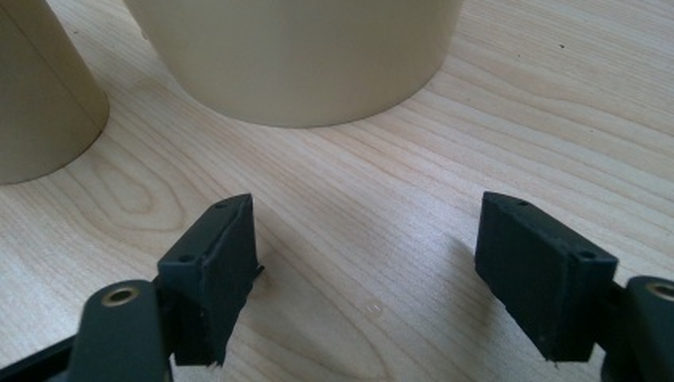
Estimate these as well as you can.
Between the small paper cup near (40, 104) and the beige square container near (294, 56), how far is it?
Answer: 0.080 m
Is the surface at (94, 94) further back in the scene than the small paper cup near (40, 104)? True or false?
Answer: True
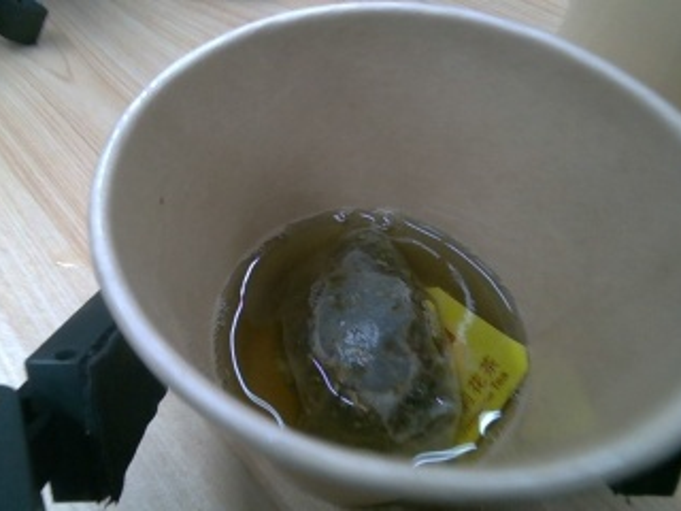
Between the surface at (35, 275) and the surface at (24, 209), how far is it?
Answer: 0.031 m
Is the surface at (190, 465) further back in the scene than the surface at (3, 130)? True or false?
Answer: False
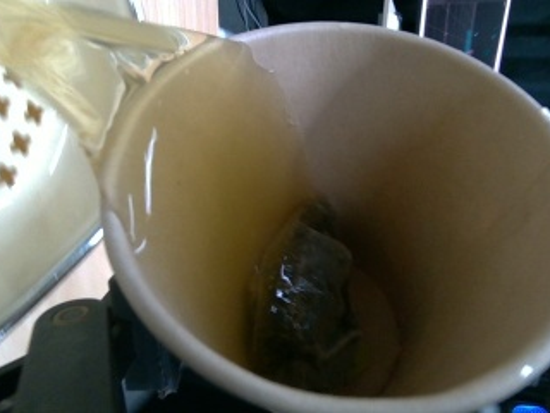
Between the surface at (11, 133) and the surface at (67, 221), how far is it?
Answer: 0.032 m
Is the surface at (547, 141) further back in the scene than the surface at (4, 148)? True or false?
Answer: False
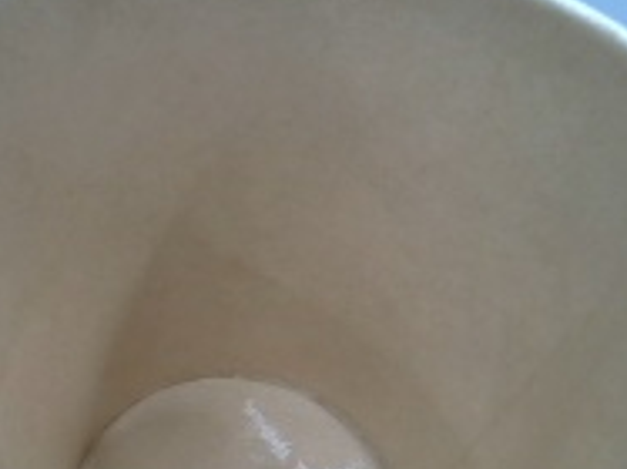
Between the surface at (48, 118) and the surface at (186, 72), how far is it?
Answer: 0.021 m
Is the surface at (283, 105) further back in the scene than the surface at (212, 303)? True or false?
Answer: False
